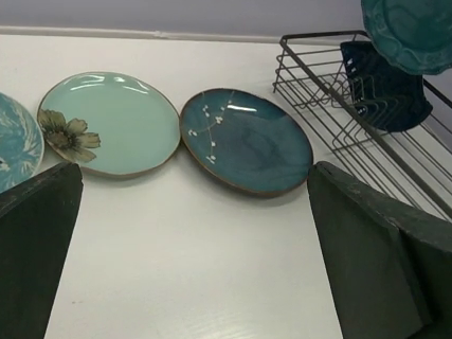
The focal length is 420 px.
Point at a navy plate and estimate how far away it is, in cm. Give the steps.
Position in the image: (384, 86)
Edges: (371, 45), (402, 132)
Apparent size = sqrt((402 - 371)**2 + (132 - 45)**2) = 92 px
True size ~ 16.7 cm
Depth = focal length * true size / apparent size = 420 * 16.7 / 92 = 76.2 cm
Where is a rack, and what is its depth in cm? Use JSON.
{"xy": [420, 138], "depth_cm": 82.1}
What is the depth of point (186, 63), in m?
0.759
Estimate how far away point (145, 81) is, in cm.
68.5
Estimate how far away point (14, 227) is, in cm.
10.0
